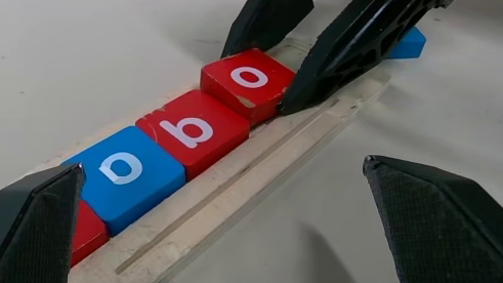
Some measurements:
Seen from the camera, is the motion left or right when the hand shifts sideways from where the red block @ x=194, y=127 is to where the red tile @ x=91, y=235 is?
left
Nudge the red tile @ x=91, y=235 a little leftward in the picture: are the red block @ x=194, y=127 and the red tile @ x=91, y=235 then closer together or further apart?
further apart
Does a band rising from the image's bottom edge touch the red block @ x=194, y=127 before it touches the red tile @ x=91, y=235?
no
